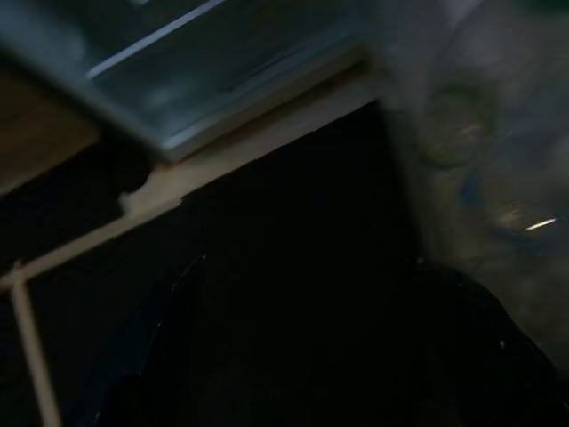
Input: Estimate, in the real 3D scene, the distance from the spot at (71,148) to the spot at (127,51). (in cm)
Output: 34.4
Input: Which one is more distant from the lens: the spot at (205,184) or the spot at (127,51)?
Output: spot at (205,184)
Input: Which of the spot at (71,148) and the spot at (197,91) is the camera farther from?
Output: spot at (71,148)
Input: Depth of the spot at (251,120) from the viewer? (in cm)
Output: 66.9
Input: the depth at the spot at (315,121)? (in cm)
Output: 65.9
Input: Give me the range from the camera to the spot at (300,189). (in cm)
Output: 64.4
